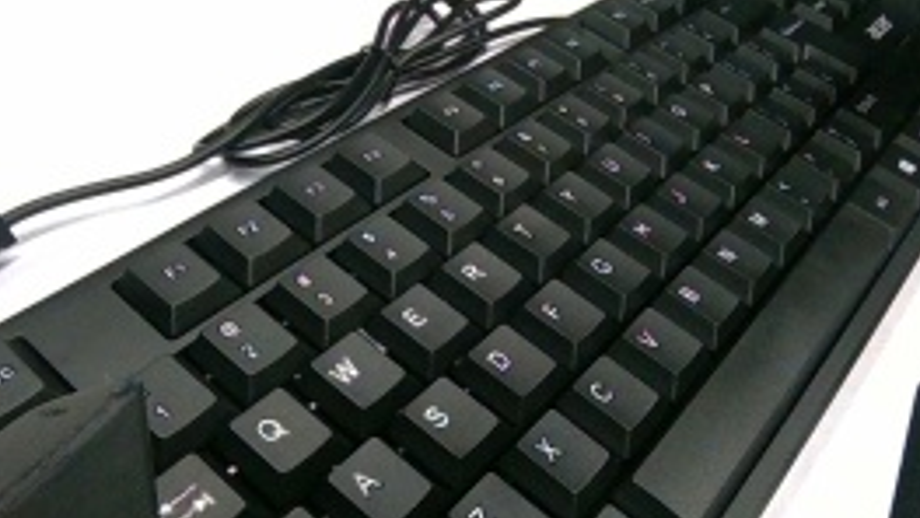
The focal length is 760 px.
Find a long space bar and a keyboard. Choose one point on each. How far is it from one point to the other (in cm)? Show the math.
Long space bar: at (683, 484), depth ≈ 14.1 cm
Keyboard: at (487, 348), depth ≈ 15.2 cm
Gap across the image ≈ 4.4 cm
Depth gap = 15.2 - 14.1 = 1.1 cm
Straight-line distance = sqrt(gap across the image^2 + depth gap^2) = sqrt(4.4^2 + 1.1^2) = 4.5 cm
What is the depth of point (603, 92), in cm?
21.6
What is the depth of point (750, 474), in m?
0.149
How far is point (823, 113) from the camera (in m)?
0.237
